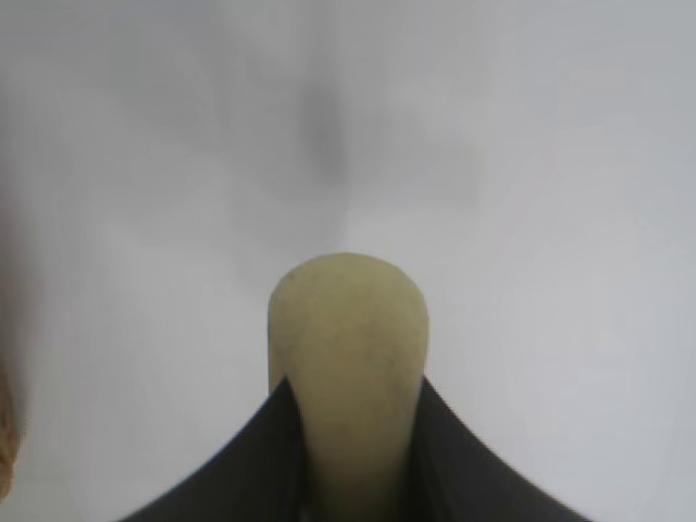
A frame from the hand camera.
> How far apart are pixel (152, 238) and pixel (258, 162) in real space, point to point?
4.9 cm
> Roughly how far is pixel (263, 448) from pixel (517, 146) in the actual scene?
13.9 cm
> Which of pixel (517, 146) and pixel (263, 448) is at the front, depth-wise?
pixel (263, 448)
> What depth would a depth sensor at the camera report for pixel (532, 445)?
20.9 cm
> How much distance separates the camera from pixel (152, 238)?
20.5 cm
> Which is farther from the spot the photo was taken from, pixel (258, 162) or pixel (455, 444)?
pixel (258, 162)
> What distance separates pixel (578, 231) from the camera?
18.9 cm
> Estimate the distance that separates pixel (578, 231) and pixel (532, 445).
8.2 cm
